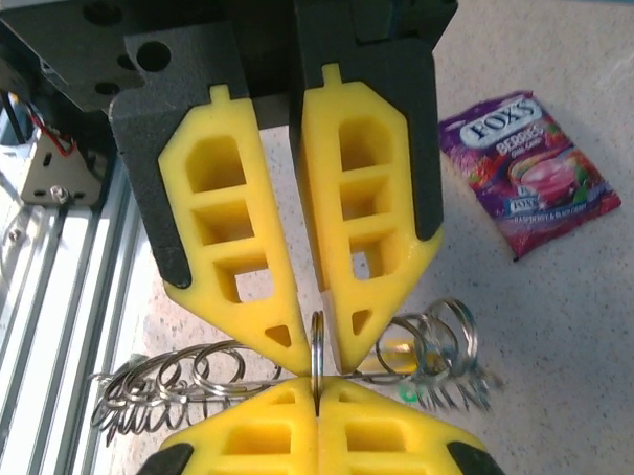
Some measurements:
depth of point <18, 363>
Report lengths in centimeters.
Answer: approximately 31.5 cm
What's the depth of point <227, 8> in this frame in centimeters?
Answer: approximately 8.0 cm
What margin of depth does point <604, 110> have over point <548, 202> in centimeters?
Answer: approximately 8.9 cm
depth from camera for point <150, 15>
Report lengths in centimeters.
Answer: approximately 7.8 cm
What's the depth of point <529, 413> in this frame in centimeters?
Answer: approximately 33.6 cm
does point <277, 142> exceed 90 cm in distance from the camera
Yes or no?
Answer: no
